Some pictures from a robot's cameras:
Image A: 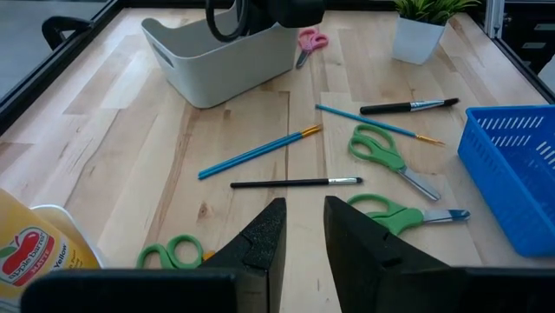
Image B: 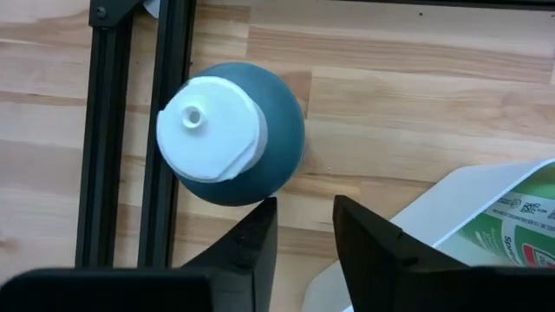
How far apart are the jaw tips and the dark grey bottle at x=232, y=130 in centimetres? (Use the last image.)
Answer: roughly 5.3 cm
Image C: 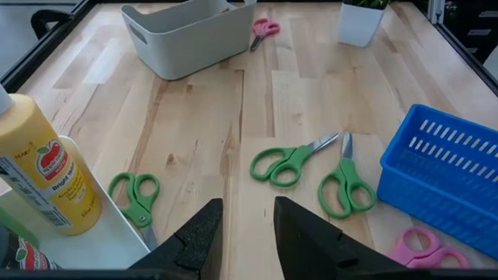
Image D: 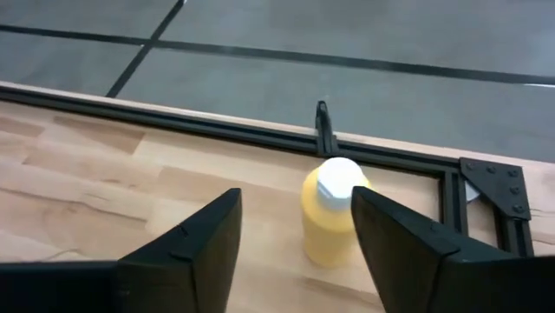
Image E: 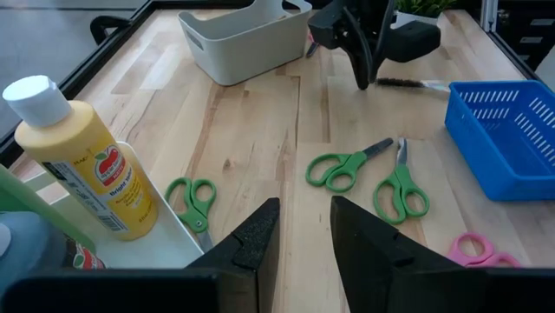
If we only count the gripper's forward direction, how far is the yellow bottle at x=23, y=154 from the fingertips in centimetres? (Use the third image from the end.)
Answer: roughly 8.3 cm
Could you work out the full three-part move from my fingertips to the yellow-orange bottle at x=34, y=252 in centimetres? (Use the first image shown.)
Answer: left by 14.6 cm, then down by 4.5 cm, then forward by 3.0 cm
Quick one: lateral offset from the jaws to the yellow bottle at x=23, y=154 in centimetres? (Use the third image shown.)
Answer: left by 14.7 cm
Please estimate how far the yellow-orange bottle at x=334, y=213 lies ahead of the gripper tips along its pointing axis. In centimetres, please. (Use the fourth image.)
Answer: roughly 6.1 cm
